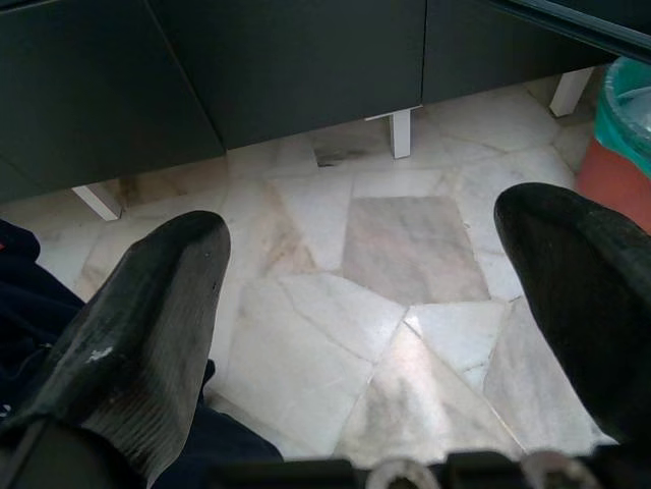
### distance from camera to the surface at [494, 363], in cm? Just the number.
69.4

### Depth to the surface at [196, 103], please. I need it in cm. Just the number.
66.4

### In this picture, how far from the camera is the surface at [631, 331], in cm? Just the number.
6.1

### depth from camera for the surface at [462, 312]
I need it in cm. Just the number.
74.7

